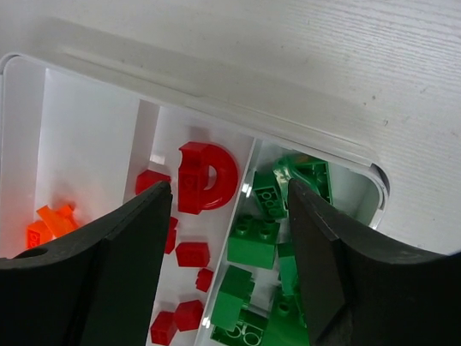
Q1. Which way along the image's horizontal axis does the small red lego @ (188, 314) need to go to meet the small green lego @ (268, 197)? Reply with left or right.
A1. right

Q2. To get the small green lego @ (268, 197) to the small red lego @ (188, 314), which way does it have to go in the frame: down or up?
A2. down

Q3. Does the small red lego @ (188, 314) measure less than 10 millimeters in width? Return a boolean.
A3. false

